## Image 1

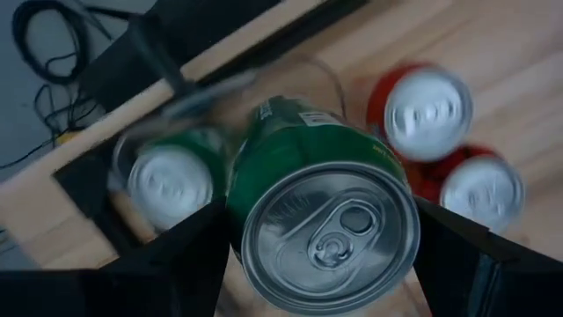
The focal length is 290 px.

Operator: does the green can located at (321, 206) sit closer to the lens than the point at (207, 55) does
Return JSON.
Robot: {"value": true}
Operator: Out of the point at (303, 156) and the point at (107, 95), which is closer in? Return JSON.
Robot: {"value": "point at (303, 156)"}
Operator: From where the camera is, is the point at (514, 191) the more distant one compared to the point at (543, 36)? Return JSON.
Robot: {"value": false}
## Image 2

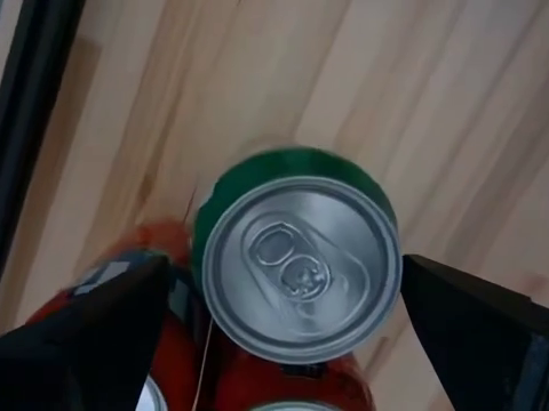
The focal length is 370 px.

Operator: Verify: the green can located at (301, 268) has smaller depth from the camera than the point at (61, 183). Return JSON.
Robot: {"value": true}
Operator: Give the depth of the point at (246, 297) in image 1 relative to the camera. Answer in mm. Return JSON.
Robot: {"value_mm": 352}
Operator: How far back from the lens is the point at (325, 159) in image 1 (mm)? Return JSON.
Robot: {"value_mm": 79}
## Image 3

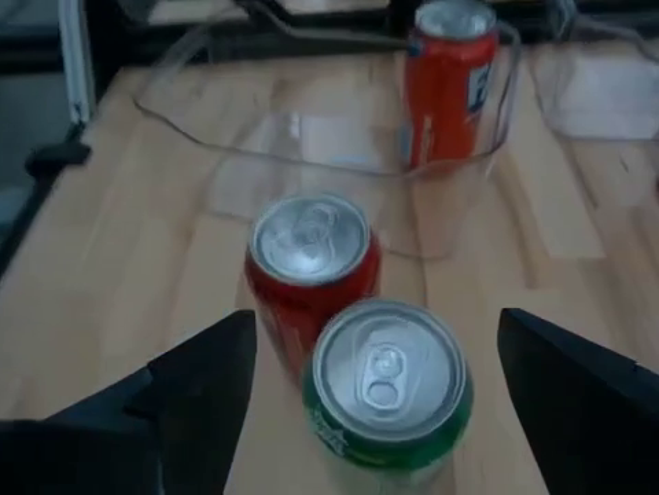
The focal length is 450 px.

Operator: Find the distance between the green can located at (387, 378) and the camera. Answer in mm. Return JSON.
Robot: {"value_mm": 158}
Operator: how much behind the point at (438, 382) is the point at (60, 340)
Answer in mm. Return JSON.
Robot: {"value_mm": 164}
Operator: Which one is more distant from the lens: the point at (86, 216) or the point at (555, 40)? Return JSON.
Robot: {"value": "point at (555, 40)"}
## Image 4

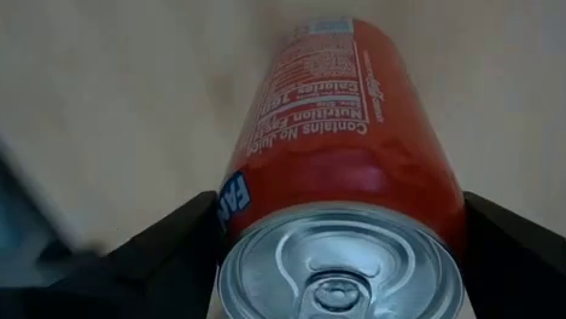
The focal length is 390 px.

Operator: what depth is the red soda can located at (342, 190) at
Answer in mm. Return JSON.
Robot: {"value_mm": 72}
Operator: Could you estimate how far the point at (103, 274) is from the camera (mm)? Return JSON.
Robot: {"value_mm": 64}
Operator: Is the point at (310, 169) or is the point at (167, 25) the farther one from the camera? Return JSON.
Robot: {"value": "point at (167, 25)"}
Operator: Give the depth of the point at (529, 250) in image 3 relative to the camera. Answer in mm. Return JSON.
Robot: {"value_mm": 340}
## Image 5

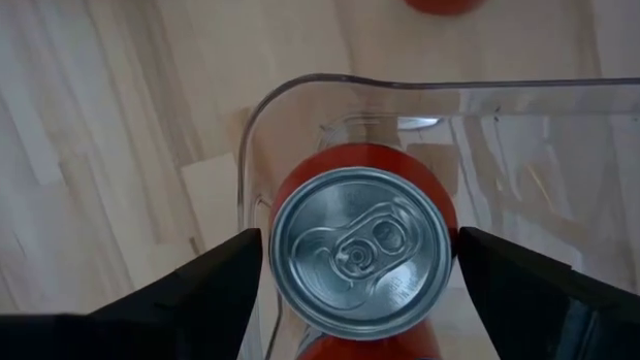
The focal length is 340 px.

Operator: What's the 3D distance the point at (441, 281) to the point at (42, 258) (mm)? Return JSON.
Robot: {"value_mm": 321}
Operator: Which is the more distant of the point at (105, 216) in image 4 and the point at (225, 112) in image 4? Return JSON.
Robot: {"value": "point at (105, 216) in image 4"}
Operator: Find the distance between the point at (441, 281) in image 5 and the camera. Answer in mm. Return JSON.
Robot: {"value_mm": 95}
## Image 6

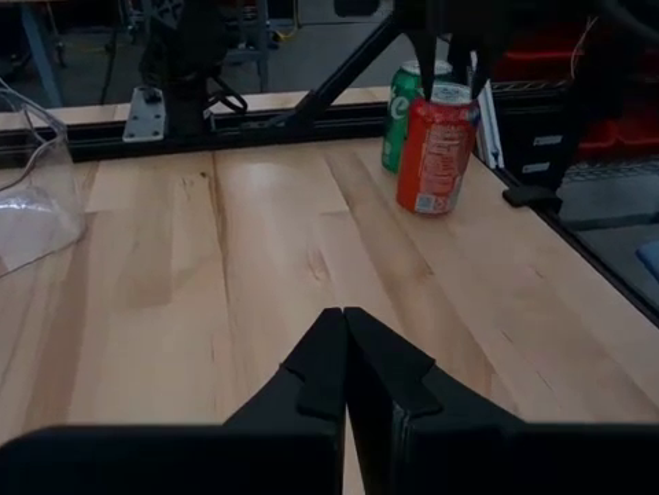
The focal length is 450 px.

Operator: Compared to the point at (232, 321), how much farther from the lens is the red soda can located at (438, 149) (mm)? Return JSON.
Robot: {"value_mm": 59}
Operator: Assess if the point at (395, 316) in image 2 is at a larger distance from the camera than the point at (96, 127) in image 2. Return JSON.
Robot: {"value": true}
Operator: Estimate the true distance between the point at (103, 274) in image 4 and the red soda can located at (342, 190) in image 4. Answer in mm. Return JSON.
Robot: {"value_mm": 42}
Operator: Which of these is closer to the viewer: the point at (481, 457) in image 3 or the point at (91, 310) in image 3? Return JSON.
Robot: {"value": "point at (481, 457) in image 3"}
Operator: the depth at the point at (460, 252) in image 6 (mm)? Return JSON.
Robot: {"value_mm": 435}
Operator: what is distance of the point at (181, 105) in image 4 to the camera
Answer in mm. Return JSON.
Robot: {"value_mm": 210}
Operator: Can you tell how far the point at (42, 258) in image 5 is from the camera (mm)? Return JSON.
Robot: {"value_mm": 275}
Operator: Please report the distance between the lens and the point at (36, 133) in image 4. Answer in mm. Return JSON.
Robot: {"value_mm": 239}
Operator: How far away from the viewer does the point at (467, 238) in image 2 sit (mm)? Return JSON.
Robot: {"value_mm": 233}
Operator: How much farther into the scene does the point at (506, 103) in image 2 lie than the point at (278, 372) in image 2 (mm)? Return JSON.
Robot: {"value_mm": 97}
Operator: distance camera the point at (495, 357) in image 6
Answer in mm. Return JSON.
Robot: {"value_mm": 340}
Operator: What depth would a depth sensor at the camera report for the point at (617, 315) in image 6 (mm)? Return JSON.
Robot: {"value_mm": 381}
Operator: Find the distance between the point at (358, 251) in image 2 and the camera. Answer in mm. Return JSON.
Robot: {"value_mm": 100}
